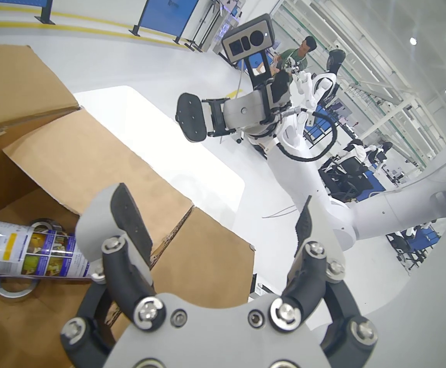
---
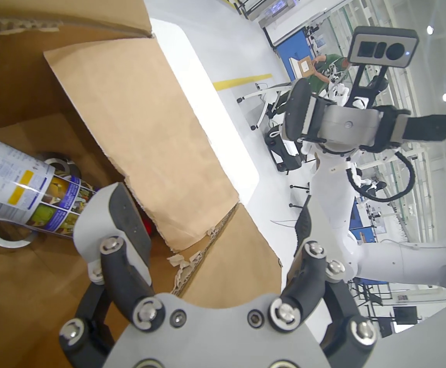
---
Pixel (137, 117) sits 0.2 m from the camera.
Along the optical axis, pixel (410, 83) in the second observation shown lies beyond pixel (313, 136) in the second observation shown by 4.2 m.
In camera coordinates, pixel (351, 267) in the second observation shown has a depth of 0.4 m.
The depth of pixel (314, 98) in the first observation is 2.2 m.
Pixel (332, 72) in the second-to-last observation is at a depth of 2.2 m.
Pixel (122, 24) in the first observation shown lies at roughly 2.4 m from the camera.
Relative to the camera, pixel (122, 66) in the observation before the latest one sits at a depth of 2.0 m.
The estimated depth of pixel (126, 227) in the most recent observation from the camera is 0.1 m.
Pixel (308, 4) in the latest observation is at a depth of 3.9 m.
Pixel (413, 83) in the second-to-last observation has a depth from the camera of 4.6 m.
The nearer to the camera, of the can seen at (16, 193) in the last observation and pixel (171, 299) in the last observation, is pixel (171, 299) in the last observation.
